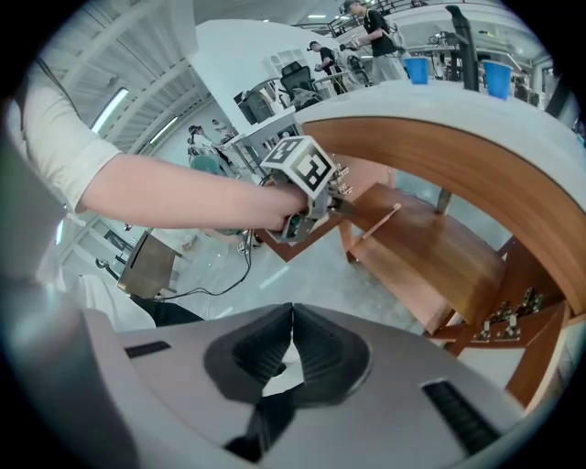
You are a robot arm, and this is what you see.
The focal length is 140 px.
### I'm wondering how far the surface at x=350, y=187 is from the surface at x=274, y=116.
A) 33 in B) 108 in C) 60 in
A

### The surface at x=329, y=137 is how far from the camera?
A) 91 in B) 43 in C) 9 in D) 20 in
C

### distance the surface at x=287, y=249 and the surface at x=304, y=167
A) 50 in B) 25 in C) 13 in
C

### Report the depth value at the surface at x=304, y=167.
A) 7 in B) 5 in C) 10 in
A

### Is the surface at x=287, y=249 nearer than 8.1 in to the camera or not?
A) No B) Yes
A

